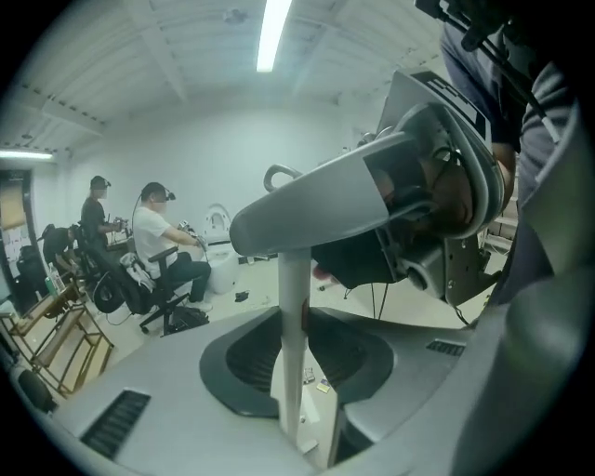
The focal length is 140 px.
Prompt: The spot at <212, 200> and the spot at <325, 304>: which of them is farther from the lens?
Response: The spot at <212, 200>

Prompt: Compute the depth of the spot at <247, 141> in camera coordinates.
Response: 6.0 feet

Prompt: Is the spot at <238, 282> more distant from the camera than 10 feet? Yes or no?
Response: No

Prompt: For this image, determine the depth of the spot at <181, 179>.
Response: 5.5 feet

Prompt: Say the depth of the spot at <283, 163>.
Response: 6.7 feet

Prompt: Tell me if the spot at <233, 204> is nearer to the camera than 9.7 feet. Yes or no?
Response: Yes

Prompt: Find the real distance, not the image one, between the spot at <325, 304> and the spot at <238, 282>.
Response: 3.7 feet

